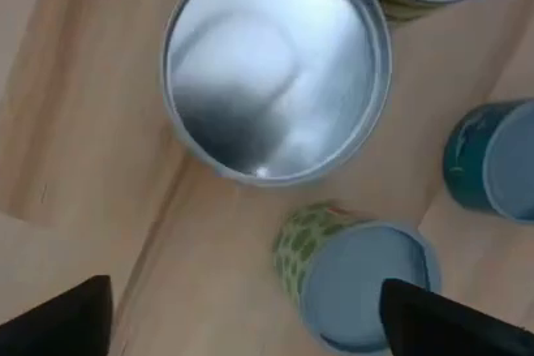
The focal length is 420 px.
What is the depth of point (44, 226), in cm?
22.2
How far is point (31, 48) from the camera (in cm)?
20.2
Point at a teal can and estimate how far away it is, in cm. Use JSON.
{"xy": [525, 154], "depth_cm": 20.6}
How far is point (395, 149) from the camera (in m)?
0.229
